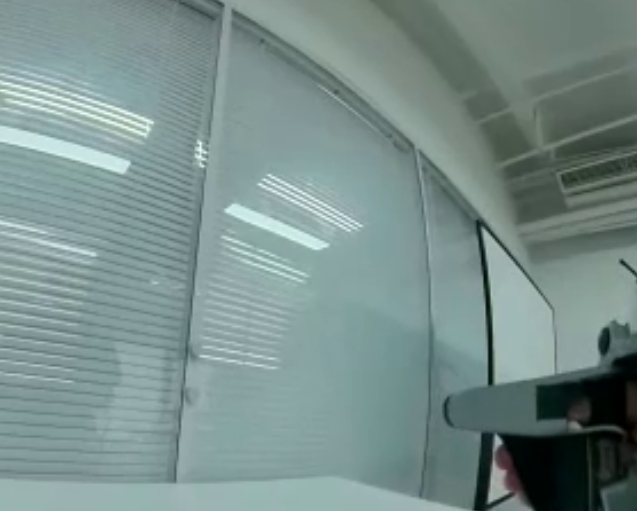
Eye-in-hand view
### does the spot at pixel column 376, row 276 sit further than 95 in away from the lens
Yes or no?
No.

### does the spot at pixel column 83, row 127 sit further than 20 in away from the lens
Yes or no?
Yes.

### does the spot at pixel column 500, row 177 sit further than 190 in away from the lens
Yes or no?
No.

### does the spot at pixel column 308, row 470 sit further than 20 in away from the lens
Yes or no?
Yes.

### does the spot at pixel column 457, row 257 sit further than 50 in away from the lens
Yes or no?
Yes.

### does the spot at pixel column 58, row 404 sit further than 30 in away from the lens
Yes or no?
No.

